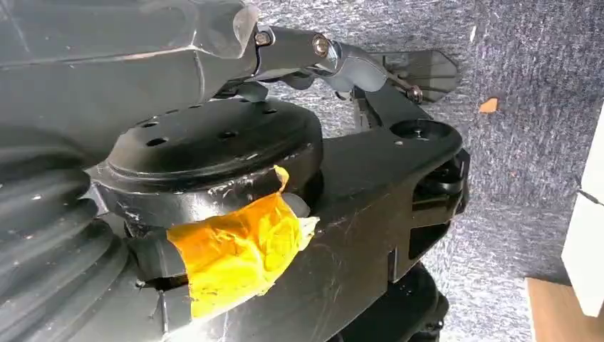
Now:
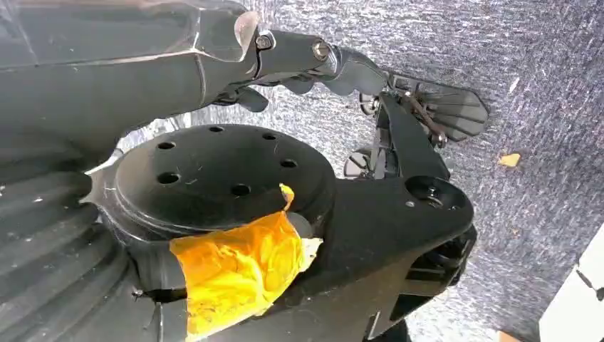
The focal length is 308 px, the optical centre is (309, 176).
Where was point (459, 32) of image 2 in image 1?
out of view
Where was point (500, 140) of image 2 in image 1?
[474, 89]
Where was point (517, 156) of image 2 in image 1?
[494, 100]
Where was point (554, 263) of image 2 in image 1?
[559, 195]
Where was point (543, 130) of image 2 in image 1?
[511, 68]
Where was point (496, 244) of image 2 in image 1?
[500, 191]
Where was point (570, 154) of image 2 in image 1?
[542, 84]
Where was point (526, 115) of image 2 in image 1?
[491, 60]
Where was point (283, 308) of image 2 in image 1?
hidden
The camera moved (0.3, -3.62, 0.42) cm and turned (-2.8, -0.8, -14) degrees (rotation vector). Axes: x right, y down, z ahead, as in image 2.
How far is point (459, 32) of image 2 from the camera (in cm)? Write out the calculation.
Same point in image 1: out of view, so can't triangulate
Depth: about 45.0 cm
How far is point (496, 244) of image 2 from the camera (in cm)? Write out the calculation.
Same point in image 1: (500, 191)
Lens distortion: small
With the camera's turn undone = (500, 191) rotated by (2.8, 0.8, 14) degrees = (497, 223)
Shift in y = 223 - 244 = -21 px
Pixels from centre = 223 - 176 = 47 px
Depth = (focal length * move down - pixels from centre * move ahead) / shift = (308 * (-3.62) - 47 * 0.42) / (-21) = (-1114.96 - 19.74) / (-21) = -1134.7 / (-21) = 54.0 cm
